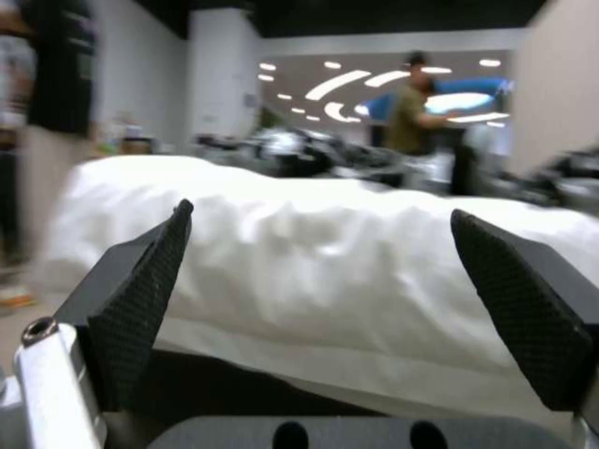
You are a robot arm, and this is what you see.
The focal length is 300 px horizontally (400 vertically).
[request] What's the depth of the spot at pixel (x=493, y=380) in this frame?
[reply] It's 32.1 centimeters away.
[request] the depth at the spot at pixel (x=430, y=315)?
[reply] I'd estimate 34.5 centimeters.
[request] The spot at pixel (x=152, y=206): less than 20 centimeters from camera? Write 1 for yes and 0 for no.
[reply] 0
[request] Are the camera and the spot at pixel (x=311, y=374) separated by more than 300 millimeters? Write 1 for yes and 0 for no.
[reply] 1
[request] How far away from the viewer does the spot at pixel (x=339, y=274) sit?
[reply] Somewhere near 37.6 centimeters.
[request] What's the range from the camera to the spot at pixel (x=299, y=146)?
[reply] The camera is 55.1 centimeters from the spot at pixel (x=299, y=146).
